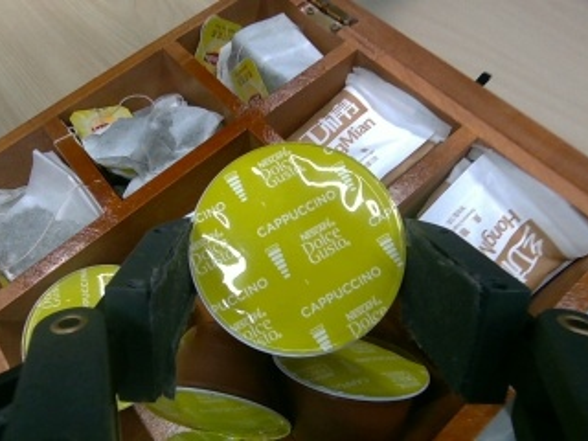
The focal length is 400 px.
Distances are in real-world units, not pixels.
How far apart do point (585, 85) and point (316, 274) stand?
23.5cm

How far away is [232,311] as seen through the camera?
0.081 metres

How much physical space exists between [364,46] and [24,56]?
0.728ft

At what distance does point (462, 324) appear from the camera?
73mm

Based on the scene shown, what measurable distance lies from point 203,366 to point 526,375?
0.091m

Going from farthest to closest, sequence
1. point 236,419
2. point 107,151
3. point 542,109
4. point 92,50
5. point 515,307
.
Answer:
1. point 92,50
2. point 542,109
3. point 107,151
4. point 236,419
5. point 515,307

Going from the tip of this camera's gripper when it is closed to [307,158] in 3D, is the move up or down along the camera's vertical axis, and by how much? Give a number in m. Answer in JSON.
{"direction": "up", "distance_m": 0.022}

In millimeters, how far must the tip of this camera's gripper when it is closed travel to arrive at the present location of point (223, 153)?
65

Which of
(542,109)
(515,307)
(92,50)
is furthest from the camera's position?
(92,50)

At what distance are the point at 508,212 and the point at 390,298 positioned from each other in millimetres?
97

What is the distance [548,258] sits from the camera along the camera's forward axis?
15.2cm

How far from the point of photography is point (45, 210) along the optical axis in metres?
0.165

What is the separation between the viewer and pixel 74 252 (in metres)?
0.140

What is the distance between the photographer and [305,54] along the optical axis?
18.7cm

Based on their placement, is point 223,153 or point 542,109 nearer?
point 223,153

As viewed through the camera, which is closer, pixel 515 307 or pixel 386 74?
pixel 515 307

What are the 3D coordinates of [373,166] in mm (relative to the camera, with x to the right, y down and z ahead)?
(33, -22, 168)

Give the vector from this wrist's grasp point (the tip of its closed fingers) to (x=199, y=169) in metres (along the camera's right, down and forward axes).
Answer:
(-0.037, -0.029, 0.044)

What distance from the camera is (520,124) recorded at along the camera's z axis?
166 mm

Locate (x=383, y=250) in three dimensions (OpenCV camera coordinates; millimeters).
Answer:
(18, 6, 85)

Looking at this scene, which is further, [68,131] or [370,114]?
[370,114]

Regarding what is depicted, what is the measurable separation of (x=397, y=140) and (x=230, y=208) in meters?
0.110

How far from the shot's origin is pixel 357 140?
0.176 m

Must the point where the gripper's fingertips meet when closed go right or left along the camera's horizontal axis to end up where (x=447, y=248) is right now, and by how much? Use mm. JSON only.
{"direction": "right", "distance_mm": 31}

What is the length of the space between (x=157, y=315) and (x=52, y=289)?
0.097 m

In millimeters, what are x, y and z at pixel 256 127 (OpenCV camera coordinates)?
(-15, -37, 160)

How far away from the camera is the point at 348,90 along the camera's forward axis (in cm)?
18.5
